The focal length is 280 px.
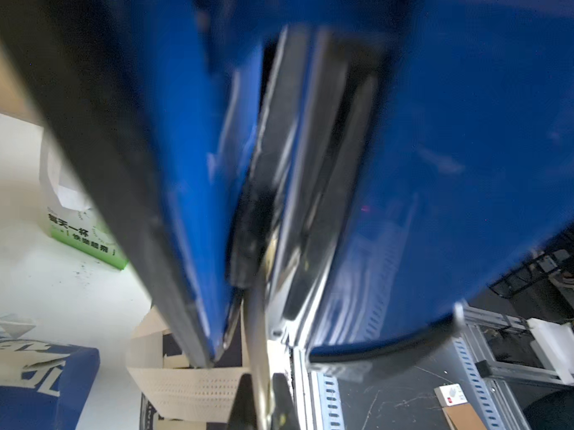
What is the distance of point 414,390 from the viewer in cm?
53.0

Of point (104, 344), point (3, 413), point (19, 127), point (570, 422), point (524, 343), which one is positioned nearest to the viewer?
point (3, 413)

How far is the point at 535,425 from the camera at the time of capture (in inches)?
25.72

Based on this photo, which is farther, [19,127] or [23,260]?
[19,127]

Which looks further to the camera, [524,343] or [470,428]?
[524,343]

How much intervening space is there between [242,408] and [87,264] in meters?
0.447

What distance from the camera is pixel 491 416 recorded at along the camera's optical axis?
1.875ft

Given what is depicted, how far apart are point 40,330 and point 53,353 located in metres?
0.189

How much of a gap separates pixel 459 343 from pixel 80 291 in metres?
0.772

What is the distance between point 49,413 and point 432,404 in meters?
0.591

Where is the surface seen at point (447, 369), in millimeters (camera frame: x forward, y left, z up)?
(601, -331, -303)

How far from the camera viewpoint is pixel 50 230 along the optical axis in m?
0.392

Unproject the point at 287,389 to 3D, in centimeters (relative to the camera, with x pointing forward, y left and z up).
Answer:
(8.2, 0.0, -4.9)

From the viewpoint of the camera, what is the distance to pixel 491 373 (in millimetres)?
621

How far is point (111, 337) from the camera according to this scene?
1.184 feet

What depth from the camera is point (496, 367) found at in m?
0.635

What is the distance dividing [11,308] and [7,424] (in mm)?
214

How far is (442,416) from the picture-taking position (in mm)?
521

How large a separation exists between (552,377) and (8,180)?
1192mm

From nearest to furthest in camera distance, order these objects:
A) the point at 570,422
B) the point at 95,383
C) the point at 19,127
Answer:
the point at 95,383 < the point at 19,127 < the point at 570,422

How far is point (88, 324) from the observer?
0.358m

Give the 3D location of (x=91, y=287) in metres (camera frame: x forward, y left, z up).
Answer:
(0.388, 0.291, -0.101)

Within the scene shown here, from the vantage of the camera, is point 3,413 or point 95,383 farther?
point 95,383
